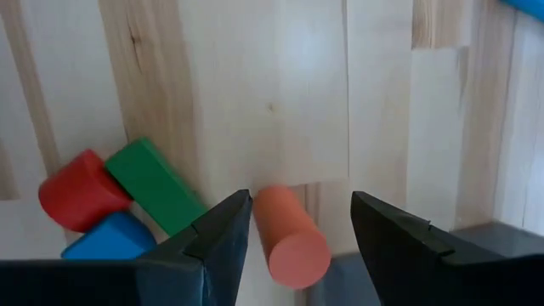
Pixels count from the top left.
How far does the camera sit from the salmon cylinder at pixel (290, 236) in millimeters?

~121 millimeters

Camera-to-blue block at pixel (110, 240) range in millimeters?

~140 millimeters

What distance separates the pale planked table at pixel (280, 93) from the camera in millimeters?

~166 millimeters

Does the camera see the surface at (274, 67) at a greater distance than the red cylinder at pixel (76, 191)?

Yes

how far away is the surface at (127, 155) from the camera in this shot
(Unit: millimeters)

~143 millimeters

